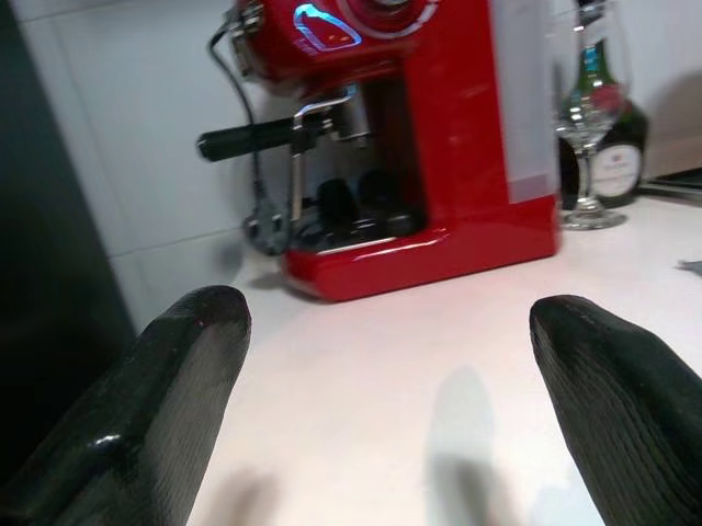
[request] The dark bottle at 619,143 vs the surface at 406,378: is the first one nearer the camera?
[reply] no
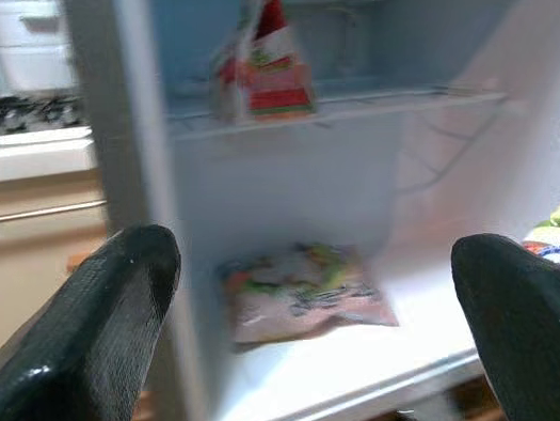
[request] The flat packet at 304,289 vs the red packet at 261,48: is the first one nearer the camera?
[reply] no
